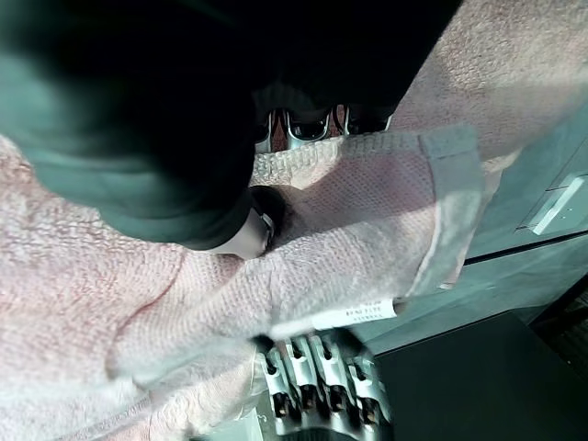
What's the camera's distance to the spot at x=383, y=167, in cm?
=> It's 10.2 cm away.
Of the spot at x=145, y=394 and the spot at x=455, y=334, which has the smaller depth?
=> The spot at x=145, y=394, it seems.
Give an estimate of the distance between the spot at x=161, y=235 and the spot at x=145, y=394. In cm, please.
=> Estimated: 15.3 cm.
